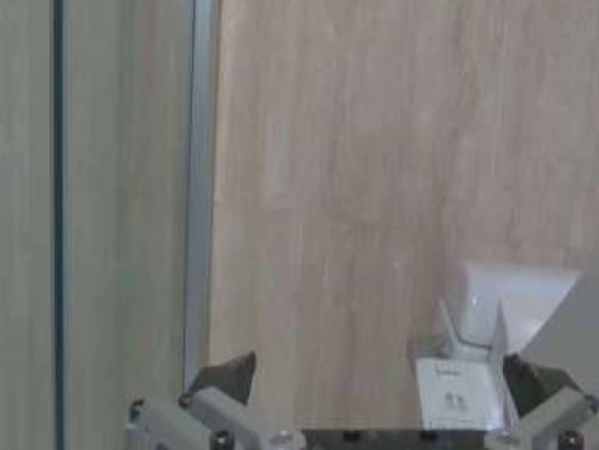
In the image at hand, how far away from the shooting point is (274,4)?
71.0 cm

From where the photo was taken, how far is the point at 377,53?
715 millimetres

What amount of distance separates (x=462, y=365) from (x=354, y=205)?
0.836 ft

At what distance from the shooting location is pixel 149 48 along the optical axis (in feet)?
2.153

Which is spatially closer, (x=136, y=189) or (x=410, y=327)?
(x=136, y=189)

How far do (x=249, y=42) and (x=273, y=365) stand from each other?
14.79 inches

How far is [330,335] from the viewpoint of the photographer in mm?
829

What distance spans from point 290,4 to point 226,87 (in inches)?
4.85

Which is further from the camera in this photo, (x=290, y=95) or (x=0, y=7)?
(x=290, y=95)

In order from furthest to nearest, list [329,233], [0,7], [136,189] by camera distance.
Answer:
[329,233] → [136,189] → [0,7]

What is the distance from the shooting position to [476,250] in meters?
0.772

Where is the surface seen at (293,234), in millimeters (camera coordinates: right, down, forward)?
(-8, 9, 812)

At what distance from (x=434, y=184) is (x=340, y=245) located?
0.530ft

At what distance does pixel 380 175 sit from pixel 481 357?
249 millimetres

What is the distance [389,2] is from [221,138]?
11.12 inches

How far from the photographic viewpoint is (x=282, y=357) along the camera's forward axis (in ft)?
2.755

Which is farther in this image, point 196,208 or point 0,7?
point 196,208

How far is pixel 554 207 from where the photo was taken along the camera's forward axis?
28.75 inches

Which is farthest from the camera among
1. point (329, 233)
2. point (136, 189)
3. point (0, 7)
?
point (329, 233)

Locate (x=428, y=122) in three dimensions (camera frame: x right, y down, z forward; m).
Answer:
(0.186, -0.113, 0.734)

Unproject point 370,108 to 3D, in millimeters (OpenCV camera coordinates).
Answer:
(102, -128, 739)

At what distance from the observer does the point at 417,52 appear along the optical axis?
0.709m

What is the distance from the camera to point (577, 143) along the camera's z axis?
0.704 metres
